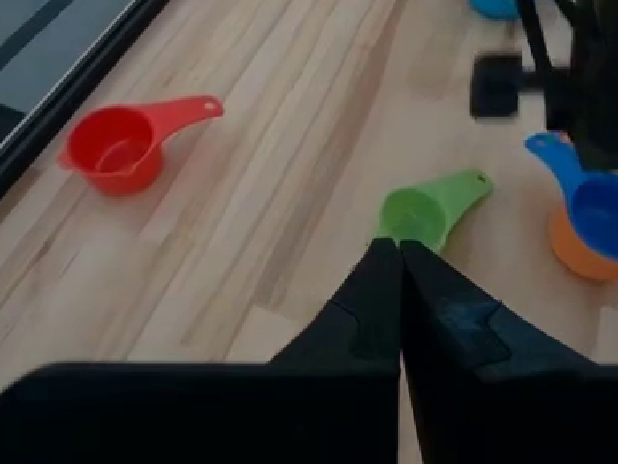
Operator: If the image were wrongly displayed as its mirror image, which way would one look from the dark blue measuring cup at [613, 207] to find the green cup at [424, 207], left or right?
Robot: Right
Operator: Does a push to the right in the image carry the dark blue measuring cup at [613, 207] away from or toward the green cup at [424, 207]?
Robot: Away from
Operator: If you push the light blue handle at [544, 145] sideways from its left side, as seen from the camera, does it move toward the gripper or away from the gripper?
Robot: Away from the gripper
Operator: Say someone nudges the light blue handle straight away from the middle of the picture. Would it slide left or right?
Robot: Right
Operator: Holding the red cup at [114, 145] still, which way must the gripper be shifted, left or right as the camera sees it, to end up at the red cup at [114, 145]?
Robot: Left
